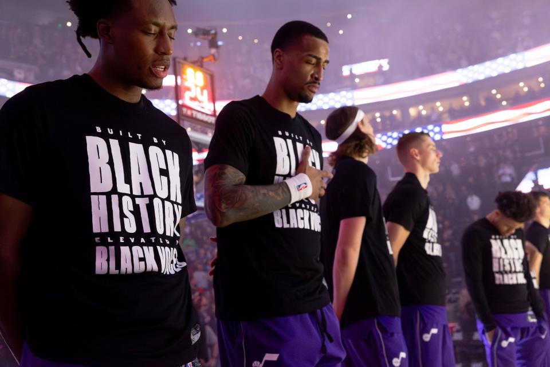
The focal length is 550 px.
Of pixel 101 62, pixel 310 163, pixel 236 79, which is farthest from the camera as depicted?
pixel 236 79

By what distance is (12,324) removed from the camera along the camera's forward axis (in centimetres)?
143

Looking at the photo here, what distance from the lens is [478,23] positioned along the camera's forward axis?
2455 cm

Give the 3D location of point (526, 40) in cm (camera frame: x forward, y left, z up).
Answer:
(2233, -1020, 580)

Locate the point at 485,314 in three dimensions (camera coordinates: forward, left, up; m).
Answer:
(4.98, -1.91, -1.19)

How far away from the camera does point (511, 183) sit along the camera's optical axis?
18.8 meters

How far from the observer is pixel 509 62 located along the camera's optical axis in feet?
71.8

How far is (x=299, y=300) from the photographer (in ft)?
7.11

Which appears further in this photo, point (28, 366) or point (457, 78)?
point (457, 78)

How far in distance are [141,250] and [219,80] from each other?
26035mm

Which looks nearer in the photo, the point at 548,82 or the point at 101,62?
the point at 101,62

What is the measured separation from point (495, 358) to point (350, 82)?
887 inches

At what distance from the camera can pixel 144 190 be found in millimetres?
1569

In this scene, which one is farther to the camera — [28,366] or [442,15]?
[442,15]

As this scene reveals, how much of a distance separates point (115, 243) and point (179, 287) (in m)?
0.28

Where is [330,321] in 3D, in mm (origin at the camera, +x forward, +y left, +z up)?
(2289, -232, -576)

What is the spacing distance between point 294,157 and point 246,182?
0.81 feet

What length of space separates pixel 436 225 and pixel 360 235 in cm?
148

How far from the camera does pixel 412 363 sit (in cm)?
372

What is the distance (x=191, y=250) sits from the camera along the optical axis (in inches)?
630

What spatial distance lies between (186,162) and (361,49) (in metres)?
27.4

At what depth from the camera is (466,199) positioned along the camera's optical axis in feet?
62.8

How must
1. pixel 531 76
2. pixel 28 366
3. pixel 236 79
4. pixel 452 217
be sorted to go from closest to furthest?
pixel 28 366, pixel 452 217, pixel 531 76, pixel 236 79
